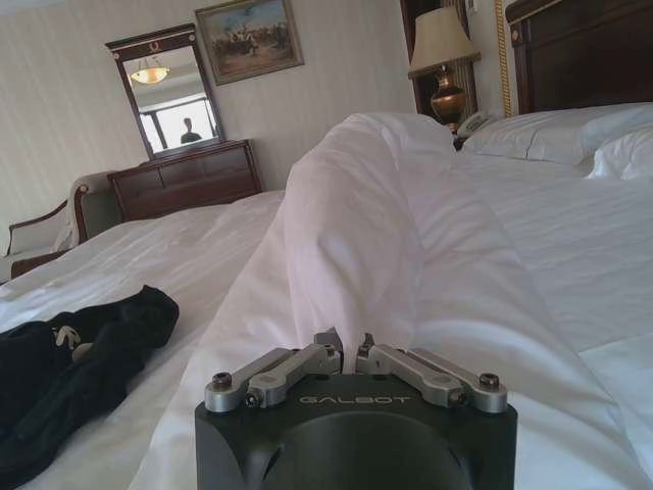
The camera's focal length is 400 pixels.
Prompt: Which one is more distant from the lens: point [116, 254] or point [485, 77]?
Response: It's point [485, 77].

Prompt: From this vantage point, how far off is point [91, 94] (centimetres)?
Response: That's 335 cm.

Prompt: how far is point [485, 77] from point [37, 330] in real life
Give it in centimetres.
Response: Somewhere around 253 cm.

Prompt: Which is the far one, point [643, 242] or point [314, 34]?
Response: Point [314, 34] is farther.

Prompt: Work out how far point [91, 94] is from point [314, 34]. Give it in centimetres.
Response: approx 196 cm

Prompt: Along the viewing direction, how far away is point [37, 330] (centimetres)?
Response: 55 cm or so.

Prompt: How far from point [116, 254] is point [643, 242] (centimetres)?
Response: Close to 127 cm.

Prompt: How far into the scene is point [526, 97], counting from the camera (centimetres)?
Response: The depth is 194 cm.

